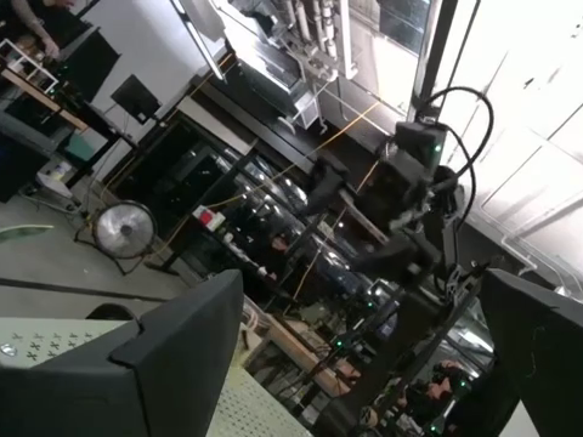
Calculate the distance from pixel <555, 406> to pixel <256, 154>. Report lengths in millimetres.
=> 5395 millimetres
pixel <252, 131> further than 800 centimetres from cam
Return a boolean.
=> False
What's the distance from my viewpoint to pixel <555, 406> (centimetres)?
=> 7.2 centimetres
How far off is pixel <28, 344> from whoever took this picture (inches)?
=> 10.4 inches
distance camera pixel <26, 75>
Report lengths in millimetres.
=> 3302 millimetres
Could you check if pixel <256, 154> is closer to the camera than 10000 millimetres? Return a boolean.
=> True
